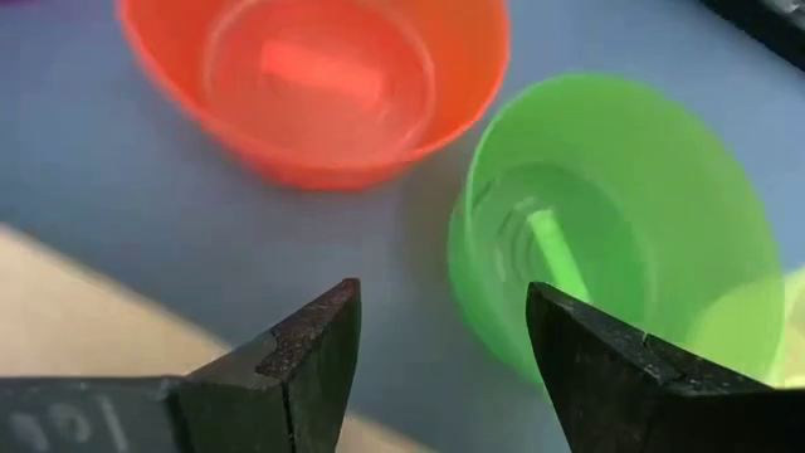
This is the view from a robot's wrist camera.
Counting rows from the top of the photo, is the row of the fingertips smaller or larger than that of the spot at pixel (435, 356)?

Smaller

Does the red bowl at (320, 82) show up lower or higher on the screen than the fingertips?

Higher

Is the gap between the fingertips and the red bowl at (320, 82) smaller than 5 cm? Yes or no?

No

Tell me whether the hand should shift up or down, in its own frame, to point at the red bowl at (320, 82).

Up

